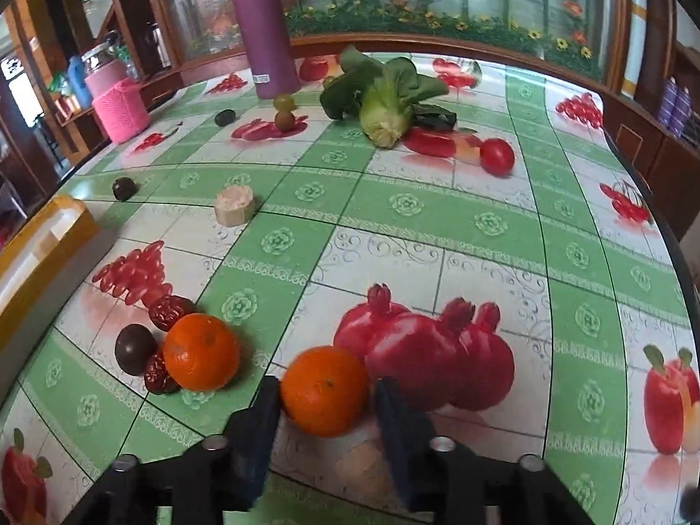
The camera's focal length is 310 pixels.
Jaw opening for the orange at column 326, row 385? 1.3 inches
Where along the depth axis is the purple bottle at column 264, row 55, counting from the camera? 12.0 inches
